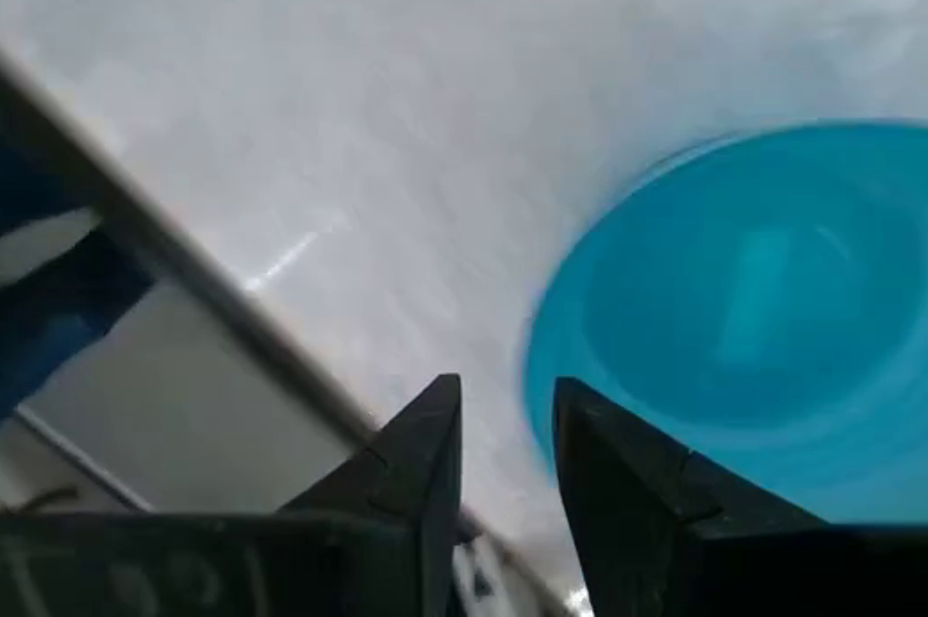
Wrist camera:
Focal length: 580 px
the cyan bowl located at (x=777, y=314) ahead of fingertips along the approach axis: 2.3 in.
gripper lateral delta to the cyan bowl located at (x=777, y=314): Right by 3.3 in.
